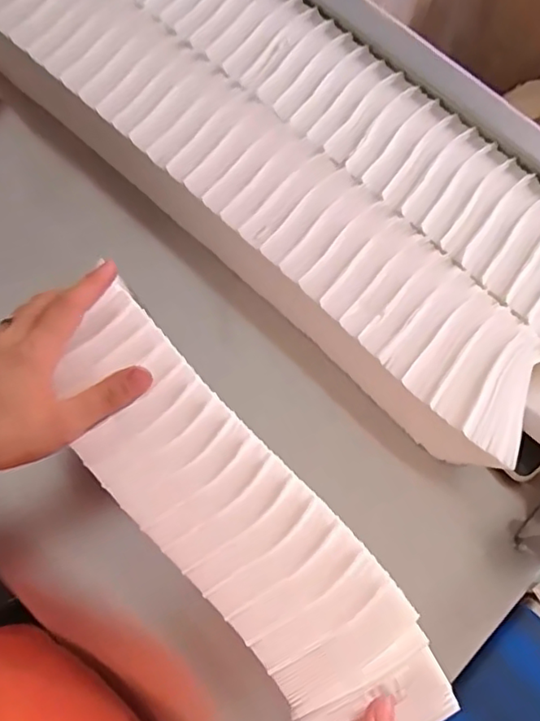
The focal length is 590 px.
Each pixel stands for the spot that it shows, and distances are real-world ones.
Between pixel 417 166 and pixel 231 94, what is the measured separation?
161mm

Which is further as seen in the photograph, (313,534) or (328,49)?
(328,49)

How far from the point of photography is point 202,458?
389mm

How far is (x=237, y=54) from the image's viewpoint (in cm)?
50.0

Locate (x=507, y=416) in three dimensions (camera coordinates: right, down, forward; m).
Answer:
(0.165, 0.039, 0.389)

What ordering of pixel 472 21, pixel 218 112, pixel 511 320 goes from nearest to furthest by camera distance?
pixel 511 320, pixel 218 112, pixel 472 21

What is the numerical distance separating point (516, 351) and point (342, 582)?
0.651 ft

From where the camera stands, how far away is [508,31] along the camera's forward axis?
2.859 ft

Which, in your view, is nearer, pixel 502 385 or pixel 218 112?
pixel 502 385

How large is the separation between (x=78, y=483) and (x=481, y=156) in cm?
44.7

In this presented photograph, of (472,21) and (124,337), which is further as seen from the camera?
(472,21)

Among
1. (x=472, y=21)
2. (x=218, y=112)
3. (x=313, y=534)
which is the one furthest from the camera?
(x=472, y=21)

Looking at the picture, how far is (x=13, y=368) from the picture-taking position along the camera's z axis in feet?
1.240

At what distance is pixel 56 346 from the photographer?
0.392m

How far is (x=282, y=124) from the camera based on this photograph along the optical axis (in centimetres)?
47.5

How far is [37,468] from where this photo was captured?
20.85 inches

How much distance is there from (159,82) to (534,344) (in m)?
0.360

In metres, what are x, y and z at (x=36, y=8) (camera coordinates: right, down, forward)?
(-0.189, -0.287, 0.528)

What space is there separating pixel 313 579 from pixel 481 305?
22.3 cm

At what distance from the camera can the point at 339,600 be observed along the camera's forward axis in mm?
351

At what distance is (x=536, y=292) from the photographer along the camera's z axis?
1.350 ft

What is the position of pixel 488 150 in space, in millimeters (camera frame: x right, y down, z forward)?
(170, -162, 452)
